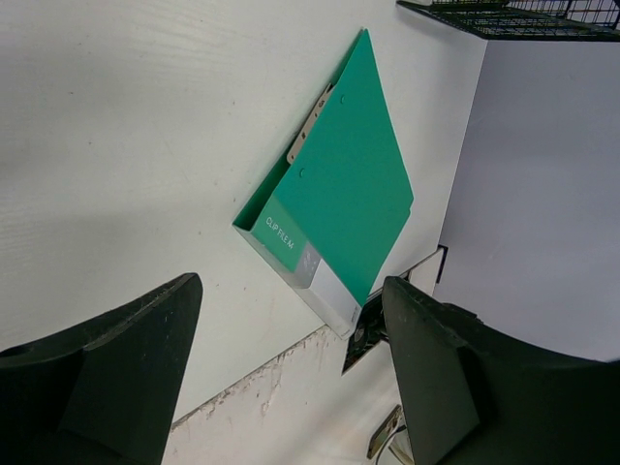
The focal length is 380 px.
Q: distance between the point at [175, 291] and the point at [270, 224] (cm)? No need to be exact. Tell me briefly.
Estimated: 20 centimeters.
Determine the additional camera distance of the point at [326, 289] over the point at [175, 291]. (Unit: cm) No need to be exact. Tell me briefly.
32 centimeters.
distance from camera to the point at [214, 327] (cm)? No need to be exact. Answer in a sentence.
It's 33 centimeters away.
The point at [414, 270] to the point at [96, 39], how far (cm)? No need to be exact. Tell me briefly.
Roughly 64 centimeters.
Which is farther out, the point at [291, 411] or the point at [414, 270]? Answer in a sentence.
The point at [414, 270] sits farther back.
